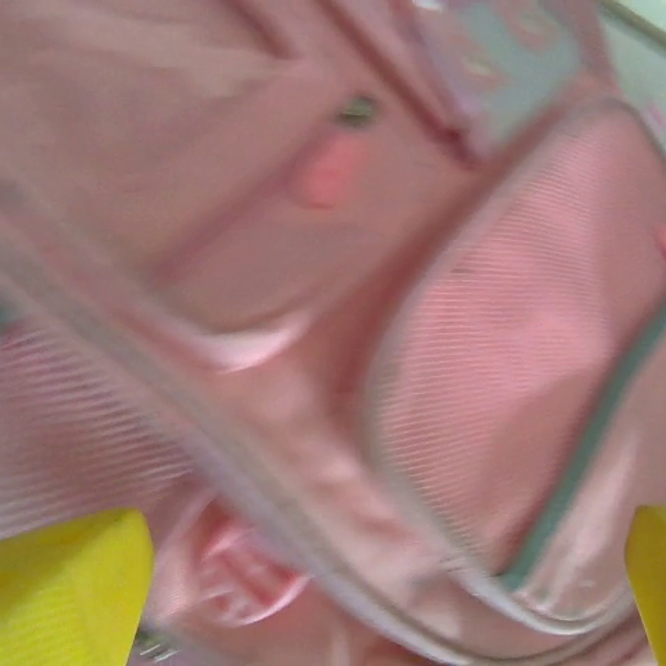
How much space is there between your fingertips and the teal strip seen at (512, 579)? The distance from the fingertips to the teal strip seen at (512, 579) is 112 mm.
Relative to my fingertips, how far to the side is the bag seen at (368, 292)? Centering the tool tip on the bag calls for a sideways translation of 6 mm left.
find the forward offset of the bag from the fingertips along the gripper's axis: To be level with the bag, the gripper must still advance 100 mm.
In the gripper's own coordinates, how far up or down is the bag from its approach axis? Viewed through the wrist-mounted camera, the bag is displaced vertically from the gripper's boresight by 5 mm up.
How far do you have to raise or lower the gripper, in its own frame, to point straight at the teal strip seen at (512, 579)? The gripper's vertical error to the teal strip seen at (512, 579), expressed in its own frame, is 83 mm down.
